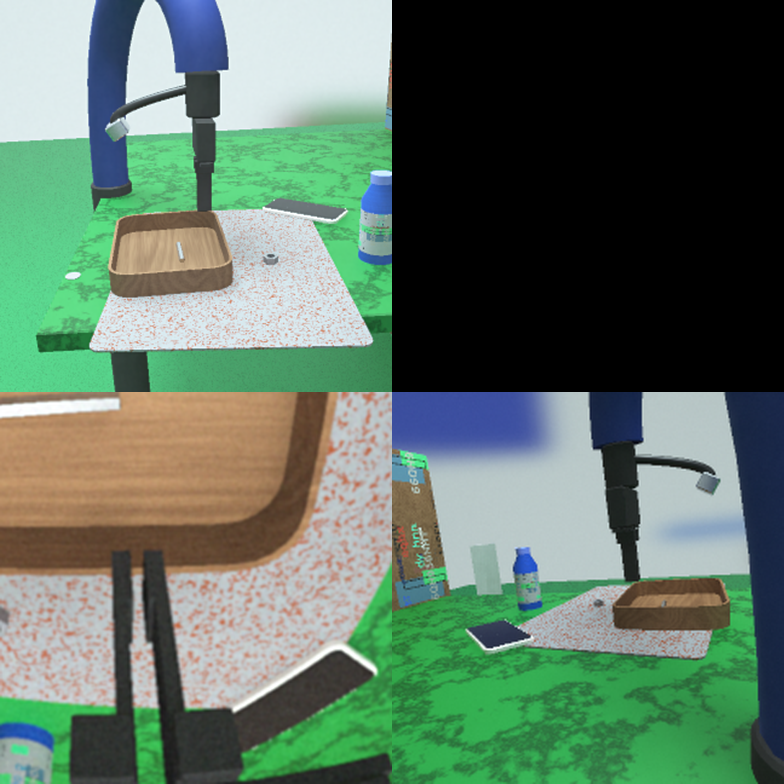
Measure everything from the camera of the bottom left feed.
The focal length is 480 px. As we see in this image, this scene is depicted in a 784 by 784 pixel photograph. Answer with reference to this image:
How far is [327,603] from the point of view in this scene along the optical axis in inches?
11.44

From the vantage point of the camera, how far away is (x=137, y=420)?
187 millimetres

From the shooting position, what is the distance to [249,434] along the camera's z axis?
0.654ft

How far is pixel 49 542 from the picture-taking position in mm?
209

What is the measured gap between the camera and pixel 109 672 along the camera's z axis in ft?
1.01

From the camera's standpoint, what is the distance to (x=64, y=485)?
0.20 m
